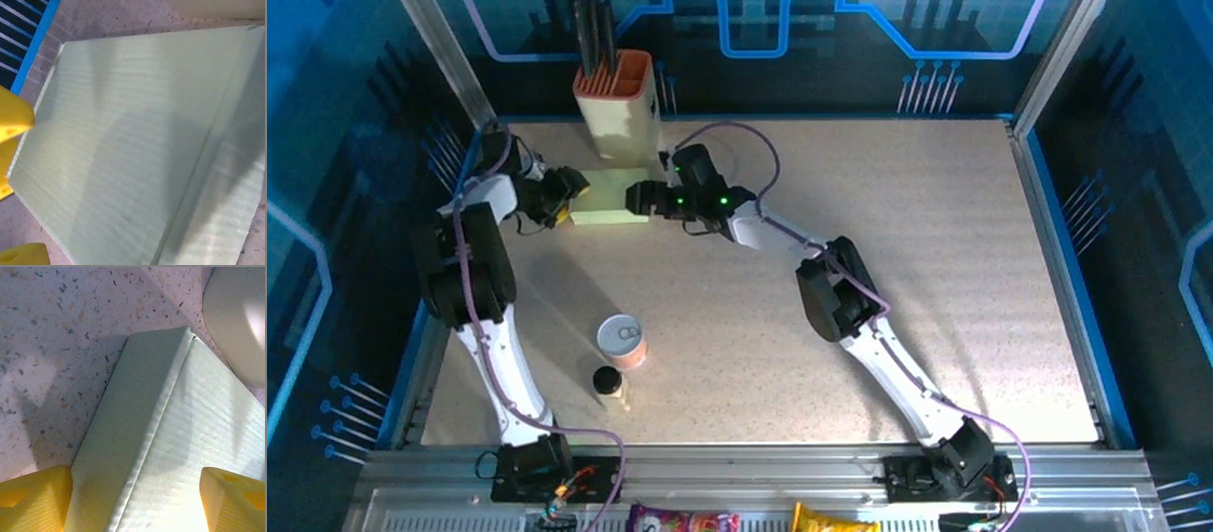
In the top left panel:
(1) Is the paper box at pixel column 138, row 163 less than 2 cm from the gripper's fingertips? Reply YES or NO.
Solution: NO
